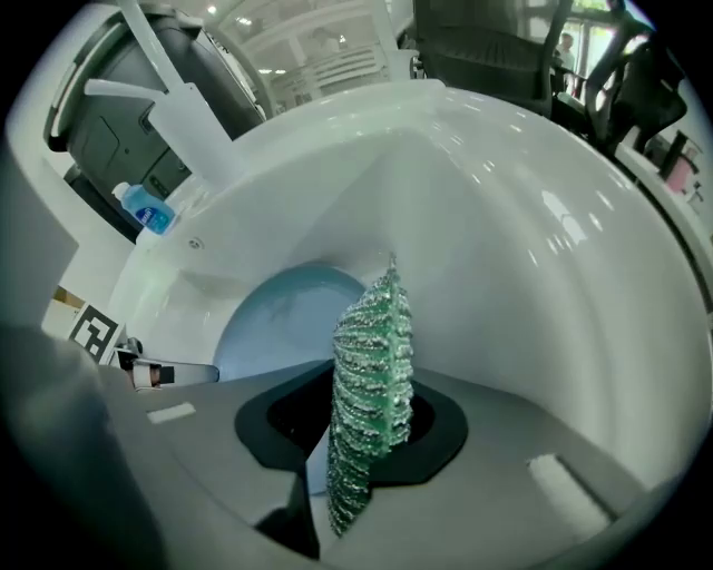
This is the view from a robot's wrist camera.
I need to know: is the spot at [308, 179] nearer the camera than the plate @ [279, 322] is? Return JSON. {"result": true}
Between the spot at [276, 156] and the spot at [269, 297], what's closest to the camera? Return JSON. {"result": "spot at [276, 156]"}
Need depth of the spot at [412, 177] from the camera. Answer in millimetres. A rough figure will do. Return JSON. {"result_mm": 115}
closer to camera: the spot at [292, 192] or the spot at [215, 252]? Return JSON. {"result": "spot at [292, 192]"}
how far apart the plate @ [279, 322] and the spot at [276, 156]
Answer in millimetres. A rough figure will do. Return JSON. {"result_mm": 199}
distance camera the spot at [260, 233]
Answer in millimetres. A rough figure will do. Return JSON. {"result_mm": 173}
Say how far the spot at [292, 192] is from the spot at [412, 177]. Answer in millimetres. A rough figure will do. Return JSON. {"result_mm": 105}
